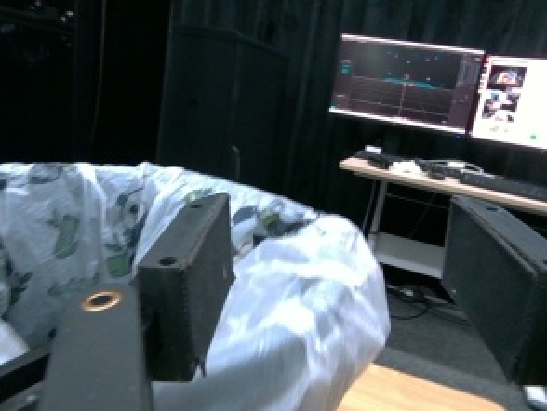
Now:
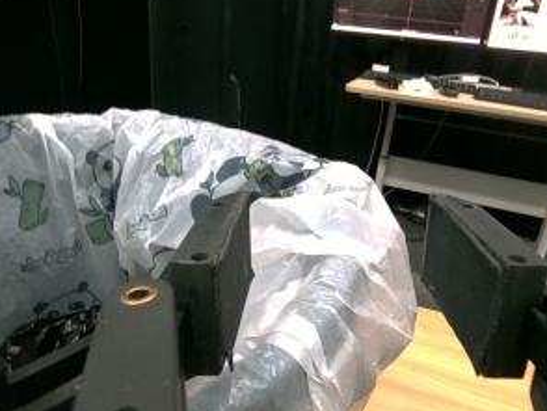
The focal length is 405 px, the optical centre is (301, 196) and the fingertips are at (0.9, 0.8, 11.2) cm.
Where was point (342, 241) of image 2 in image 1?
[333, 269]
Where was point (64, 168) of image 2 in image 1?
[97, 207]
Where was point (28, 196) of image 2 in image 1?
[65, 228]
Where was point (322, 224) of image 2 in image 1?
[318, 258]
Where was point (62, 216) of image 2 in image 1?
[88, 249]
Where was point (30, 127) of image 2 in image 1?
[75, 171]
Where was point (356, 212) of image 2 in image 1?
[345, 252]
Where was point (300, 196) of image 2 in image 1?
[300, 238]
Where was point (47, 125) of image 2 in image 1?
[89, 171]
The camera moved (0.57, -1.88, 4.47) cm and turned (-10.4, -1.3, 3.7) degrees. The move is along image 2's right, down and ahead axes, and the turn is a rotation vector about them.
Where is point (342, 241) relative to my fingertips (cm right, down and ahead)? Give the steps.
In image 1: (333, 269)
Lens distortion: small
With the camera's turn undone = (333, 269) rotated by (10.4, 1.3, -3.7) degrees = (344, 192)
Disparity in y = 192 - 241 = -49 px
Pixels from centre = 192 - 196 = -4 px
Depth = (focal length * move down - pixels from centre * move ahead) / disparity = (405 * (-1.88) - (-4) * 4.47) / (-49) = (-761.4 - (-17.88)) / (-49) = -743.52 / (-49) = 15.2 cm
Right of the camera = (x - centre x) * depth / focal length = (342 - 301) * 15.2 / 405 = 1.5 cm
Down from the camera = (y - centre y) * depth / focal length = (241 - 196) * 15.2 / 405 = 1.7 cm
Offset = (right, down, depth) - fingertips = (1.5, 1.7, 15.2) - (0.9, 0.8, 11.2) = (0.6, 0.9, 4.0) cm
Between the fingers? no
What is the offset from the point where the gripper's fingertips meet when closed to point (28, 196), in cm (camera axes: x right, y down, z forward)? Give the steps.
In image 1: (65, 228)
Lens distortion: small
With the camera's turn undone = (65, 228) rotated by (10.4, 1.3, -3.7) degrees = (78, 169)
Disparity in x = 78 - 28 = 50 px
Pixels from centre = 78 - 301 = -223 px
Depth = (focal length * move right - pixels from centre * move ahead) / disparity = (405 * 0.57 - (-223) * 4.47) / 50 = (230.85 - (-996.81)) / 50 = 1227.66 / 50 = 24.6 cm
Right of the camera = (x - centre x) * depth / focal length = (28 - 301) * 24.6 / 405 = -16.6 cm
Down from the camera = (y - centre y) * depth / focal length = (196 - 196) * 24.6 / 405 = 0.0 cm
Offset = (right, down, depth) - fingertips = (-16.6, 0.0, 24.6) - (0.9, 0.8, 11.2) = (-17.5, -0.8, 13.4) cm
Between the fingers? no
